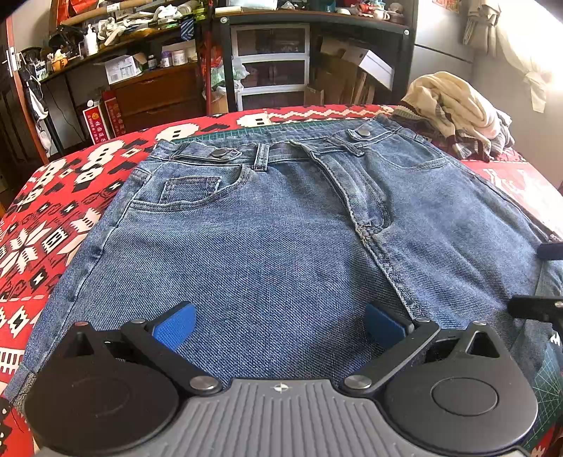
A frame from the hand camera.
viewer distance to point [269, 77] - 134 centimetres
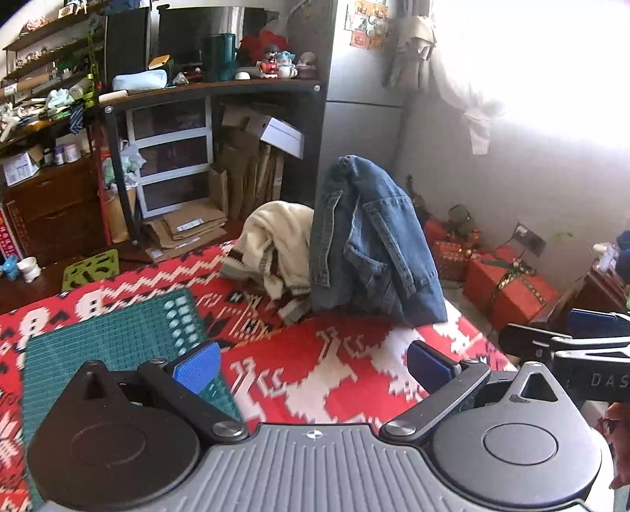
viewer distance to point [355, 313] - 39 centimetres
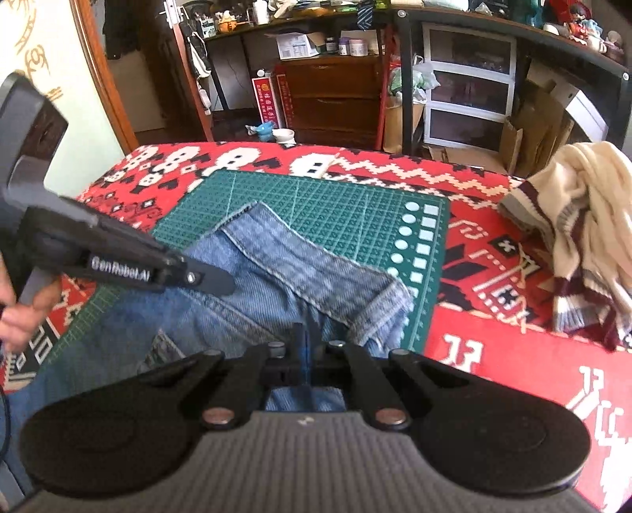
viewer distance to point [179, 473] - 4 centimetres
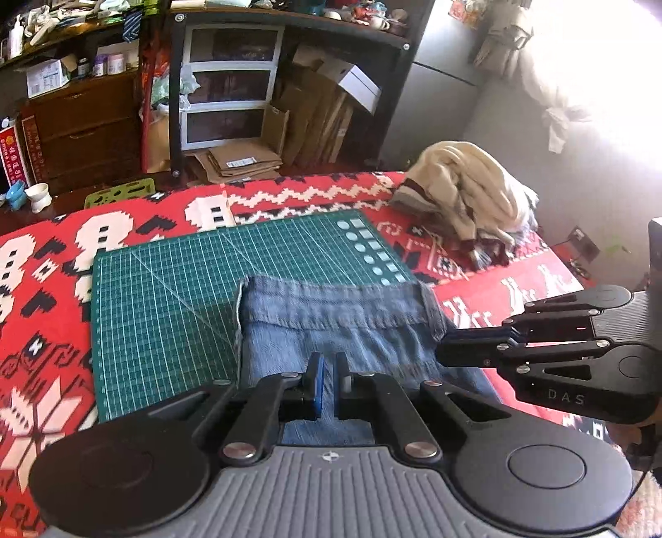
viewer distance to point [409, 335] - 22 centimetres
